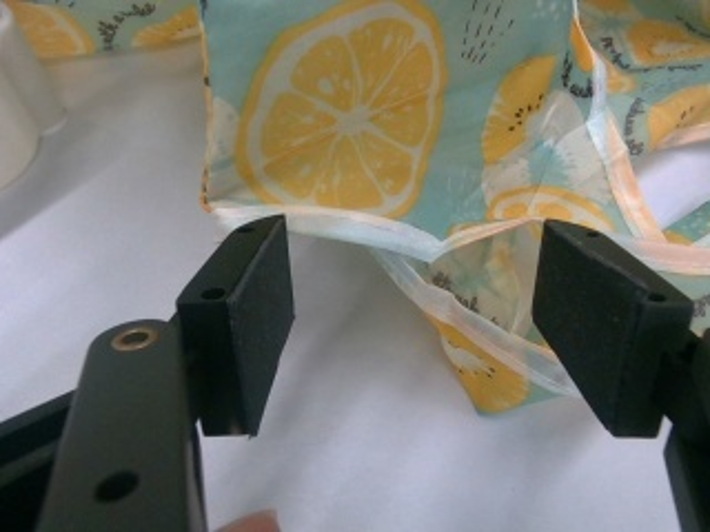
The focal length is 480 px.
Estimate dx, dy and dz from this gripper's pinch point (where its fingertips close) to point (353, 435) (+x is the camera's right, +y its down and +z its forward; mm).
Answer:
(-16, 46, 24)

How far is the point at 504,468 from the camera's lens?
0.14 metres

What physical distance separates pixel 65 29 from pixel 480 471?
201 millimetres

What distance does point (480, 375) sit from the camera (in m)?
0.14

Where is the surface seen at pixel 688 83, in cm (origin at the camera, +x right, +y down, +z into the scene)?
(15.2, -8.3, 20.9)

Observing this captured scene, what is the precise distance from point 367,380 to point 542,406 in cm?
5.5

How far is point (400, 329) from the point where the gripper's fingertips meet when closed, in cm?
4.5

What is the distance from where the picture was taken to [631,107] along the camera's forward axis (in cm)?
19.8

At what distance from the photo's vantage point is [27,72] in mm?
149

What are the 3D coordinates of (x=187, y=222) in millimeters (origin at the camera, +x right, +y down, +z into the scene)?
(-54, -14, 161)

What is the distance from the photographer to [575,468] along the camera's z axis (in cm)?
13.7

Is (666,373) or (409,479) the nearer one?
(666,373)

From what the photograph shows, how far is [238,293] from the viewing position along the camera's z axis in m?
0.08

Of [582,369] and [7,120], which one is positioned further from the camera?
[7,120]

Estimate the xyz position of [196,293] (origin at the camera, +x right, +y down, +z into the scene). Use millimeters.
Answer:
(-25, 4, 78)

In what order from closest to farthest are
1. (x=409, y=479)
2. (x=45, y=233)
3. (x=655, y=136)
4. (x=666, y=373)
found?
(x=666, y=373)
(x=409, y=479)
(x=45, y=233)
(x=655, y=136)

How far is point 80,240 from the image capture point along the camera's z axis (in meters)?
0.15

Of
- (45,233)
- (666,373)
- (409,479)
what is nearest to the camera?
(666,373)

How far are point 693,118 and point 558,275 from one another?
0.555 feet

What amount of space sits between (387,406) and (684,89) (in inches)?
7.67

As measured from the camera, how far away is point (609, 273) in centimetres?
8.1

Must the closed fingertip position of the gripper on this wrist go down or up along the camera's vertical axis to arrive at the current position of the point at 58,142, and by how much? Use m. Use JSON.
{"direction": "up", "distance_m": 0.044}

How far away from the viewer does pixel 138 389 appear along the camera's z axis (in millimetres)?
64

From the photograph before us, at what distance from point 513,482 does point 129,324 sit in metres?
0.11

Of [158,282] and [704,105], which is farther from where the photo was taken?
[704,105]

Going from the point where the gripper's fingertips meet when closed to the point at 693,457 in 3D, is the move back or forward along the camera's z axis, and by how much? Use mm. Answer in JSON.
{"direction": "back", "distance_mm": 49}

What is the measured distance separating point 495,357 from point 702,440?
71 millimetres
